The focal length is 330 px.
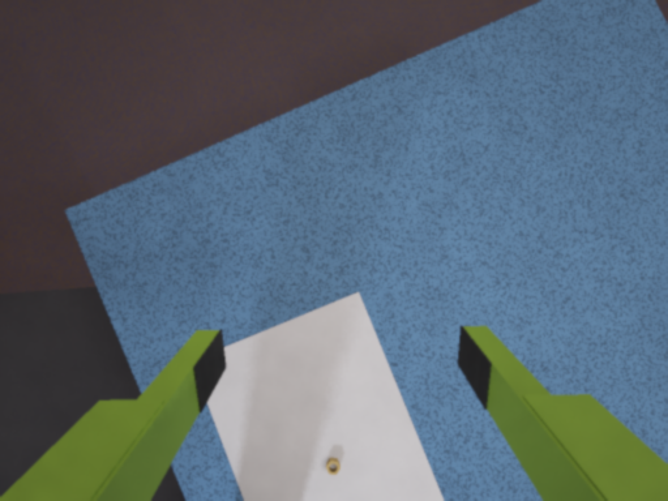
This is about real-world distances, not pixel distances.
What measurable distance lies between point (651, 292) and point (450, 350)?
0.910 ft

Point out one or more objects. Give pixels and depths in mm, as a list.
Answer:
- nut (333, 470): 407 mm

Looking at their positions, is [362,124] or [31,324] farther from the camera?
[31,324]

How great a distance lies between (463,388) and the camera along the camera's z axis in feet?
1.376

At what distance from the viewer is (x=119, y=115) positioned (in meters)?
1.188

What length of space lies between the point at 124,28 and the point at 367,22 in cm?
90.1

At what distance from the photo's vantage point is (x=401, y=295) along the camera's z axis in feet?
1.396

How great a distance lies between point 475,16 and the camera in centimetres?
122.4

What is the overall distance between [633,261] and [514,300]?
168 millimetres

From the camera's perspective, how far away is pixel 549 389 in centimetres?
42.1

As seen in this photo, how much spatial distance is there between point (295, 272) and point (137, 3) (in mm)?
1408

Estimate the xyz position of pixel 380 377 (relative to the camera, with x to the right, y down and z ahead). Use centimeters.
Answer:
(6.0, 16.4, 41.9)

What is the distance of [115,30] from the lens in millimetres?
1206

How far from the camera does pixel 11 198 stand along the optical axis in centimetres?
116.6

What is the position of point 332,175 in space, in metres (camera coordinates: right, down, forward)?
(-0.003, -0.100, 0.434)

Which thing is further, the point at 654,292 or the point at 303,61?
the point at 303,61

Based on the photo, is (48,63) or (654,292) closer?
(654,292)

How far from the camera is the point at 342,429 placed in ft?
1.360
